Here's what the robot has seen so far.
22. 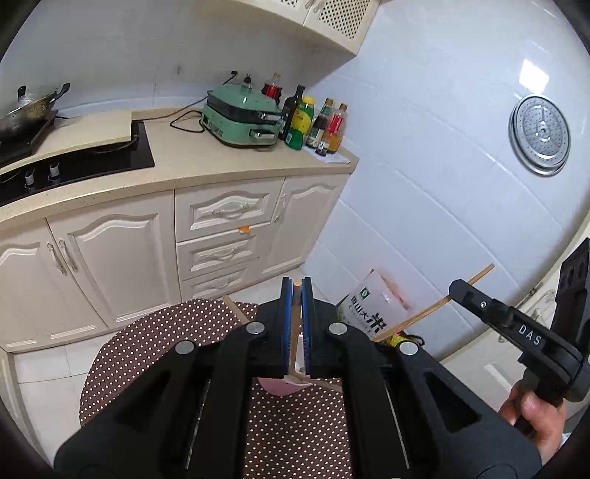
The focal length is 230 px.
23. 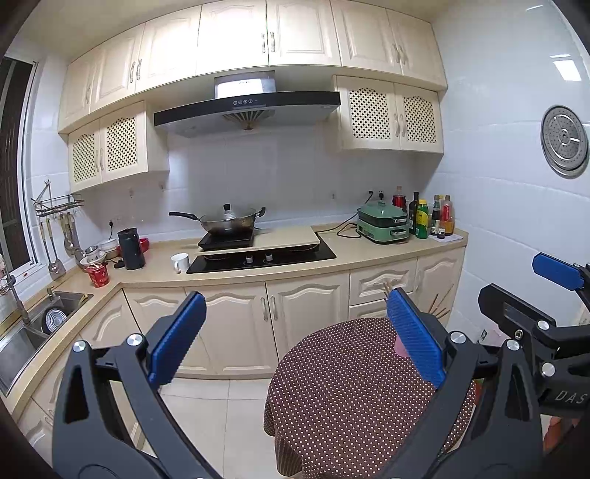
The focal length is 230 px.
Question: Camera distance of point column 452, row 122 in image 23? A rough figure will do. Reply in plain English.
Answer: 1.06 m from the camera.

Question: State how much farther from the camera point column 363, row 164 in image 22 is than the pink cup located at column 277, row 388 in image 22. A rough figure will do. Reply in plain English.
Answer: 0.73 m.

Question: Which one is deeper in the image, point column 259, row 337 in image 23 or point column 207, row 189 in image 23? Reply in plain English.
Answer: That's point column 207, row 189 in image 23.

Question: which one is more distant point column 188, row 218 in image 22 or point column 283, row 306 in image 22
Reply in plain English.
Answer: I think point column 188, row 218 in image 22.

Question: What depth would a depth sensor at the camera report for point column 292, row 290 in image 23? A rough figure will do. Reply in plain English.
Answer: Roughly 1.02 m from the viewpoint.

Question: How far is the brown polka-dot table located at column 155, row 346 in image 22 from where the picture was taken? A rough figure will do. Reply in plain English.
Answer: Looks like 0.29 m.

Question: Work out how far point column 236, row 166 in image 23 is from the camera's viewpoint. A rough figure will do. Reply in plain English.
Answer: About 1.39 m from the camera.

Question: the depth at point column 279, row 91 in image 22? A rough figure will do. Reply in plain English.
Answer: Depth: 0.93 m.

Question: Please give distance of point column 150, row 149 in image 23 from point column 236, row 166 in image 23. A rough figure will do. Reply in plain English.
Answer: I'd say 0.56 m.

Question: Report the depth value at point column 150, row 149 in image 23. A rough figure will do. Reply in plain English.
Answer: The camera is 1.04 m from point column 150, row 149 in image 23.

